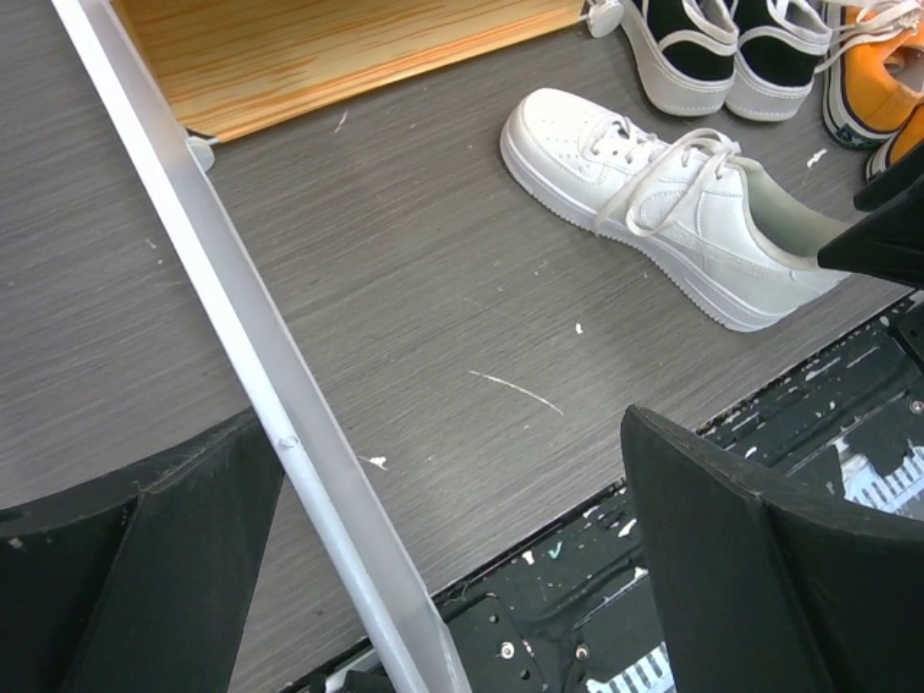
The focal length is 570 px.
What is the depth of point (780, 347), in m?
0.472
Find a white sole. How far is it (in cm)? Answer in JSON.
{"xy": [726, 309], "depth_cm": 45.1}
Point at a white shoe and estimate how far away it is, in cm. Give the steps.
Pixel: (700, 208)
Edge pixels: (525, 98), (820, 294)
Apparent span = sqrt((820 - 525)^2 + (294 - 98)^2) = 354 px
True span: about 26.6 cm
Depth = focal length * true span / apparent span = 570 * 26.6 / 354 = 42.8 cm
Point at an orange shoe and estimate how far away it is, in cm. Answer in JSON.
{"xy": [874, 75], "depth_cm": 51.2}
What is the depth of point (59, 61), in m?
0.469
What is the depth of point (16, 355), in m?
0.398
